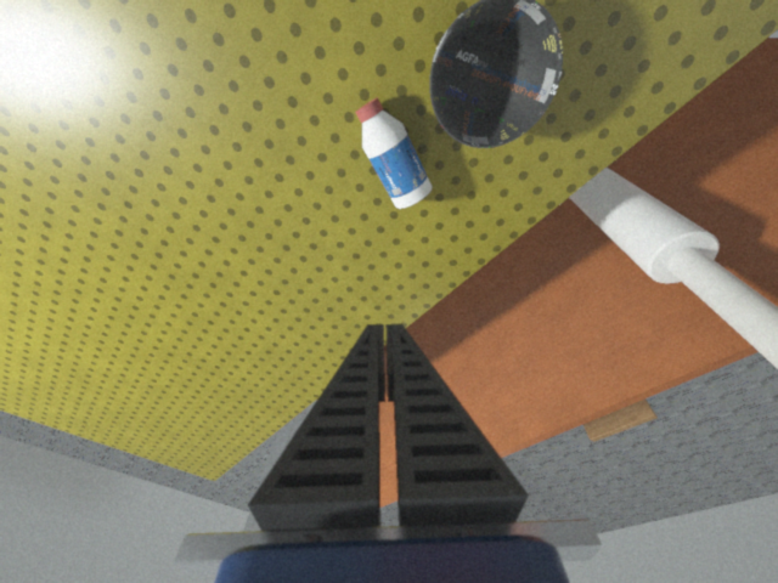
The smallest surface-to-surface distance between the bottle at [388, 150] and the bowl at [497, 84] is 4.3 cm.
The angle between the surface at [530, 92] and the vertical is 25 deg.
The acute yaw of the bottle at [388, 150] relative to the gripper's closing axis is 62 deg.
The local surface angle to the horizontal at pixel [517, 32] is 57 deg.
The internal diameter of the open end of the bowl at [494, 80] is 12.2 cm.
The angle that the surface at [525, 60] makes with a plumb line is 35 deg.
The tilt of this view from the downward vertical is 38 deg.
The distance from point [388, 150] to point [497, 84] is 14.5 cm.
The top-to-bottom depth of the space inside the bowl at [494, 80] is 6.2 cm.
